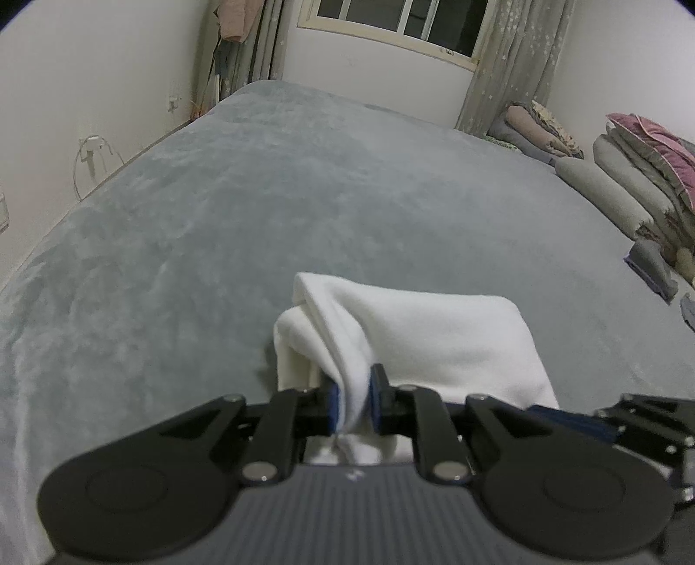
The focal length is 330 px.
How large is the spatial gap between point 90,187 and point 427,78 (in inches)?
91.38

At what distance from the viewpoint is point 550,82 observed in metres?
1.95

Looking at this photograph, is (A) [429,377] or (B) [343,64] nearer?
(A) [429,377]

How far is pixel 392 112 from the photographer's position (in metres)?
1.13

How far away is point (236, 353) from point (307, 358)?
4.7cm

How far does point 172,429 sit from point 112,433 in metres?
0.08

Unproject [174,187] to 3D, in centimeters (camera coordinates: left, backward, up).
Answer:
(19.0, -28.8, 11.8)

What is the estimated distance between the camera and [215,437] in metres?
0.07

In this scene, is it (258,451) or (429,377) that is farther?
(429,377)

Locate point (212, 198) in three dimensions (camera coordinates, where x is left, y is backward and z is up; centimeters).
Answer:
(14.2, -28.8, 10.1)

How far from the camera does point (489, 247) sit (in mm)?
373

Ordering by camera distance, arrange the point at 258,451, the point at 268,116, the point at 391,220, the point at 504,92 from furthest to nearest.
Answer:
the point at 504,92
the point at 268,116
the point at 391,220
the point at 258,451

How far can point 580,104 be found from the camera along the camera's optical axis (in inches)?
66.86

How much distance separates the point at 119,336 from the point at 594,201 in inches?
57.96

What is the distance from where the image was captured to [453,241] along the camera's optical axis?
0.35m

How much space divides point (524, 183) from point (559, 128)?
5.136ft

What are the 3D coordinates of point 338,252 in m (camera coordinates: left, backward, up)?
(0.014, -0.276, 0.041)

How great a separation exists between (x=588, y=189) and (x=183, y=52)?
229.8 centimetres

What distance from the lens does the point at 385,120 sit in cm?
91.7

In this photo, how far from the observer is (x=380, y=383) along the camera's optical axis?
0.395ft

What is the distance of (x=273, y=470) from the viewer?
0.06 m

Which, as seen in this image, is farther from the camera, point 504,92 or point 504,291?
point 504,92

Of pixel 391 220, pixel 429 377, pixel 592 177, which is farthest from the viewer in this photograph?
pixel 592 177
